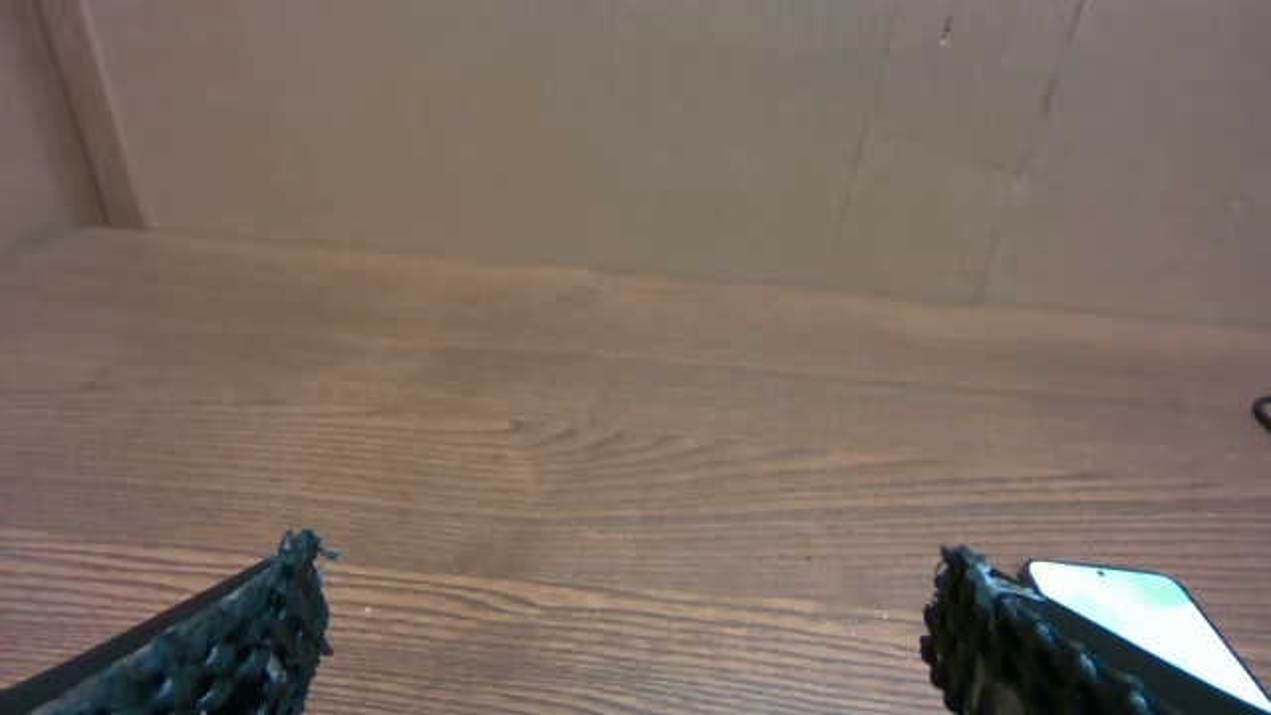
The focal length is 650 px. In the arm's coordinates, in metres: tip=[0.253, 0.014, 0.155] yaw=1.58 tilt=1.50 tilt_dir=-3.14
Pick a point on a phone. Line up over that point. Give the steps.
Phone: pixel (1132, 602)
Going straight down, the gripper lands: below the image
Offset right in the image ≈ 0.250 m
Offset up in the image ≈ 0.140 m
Image right, in the arm's axes = (cos(yaw), sin(yaw)) = (cos(1.58), sin(1.58)) = (-0.009, 1.000)
Image up, in the arm's axes = (-sin(yaw), cos(yaw)) = (-1.000, -0.009)
Move = offset right · image right + offset up · image up = 0.250 · (-0.009, 1.000) + 0.140 · (-1.000, -0.009) = (-0.142, 0.249) m
Target = tip + move = (0.253, 0.014) + (-0.142, 0.249) = (0.111, 0.263) m
Distance to move = √((-0.142)² + 0.249²) = 0.287 m
Lined up to begin with (within 0.02 m)? 0.287 ≥ 0.02, so no
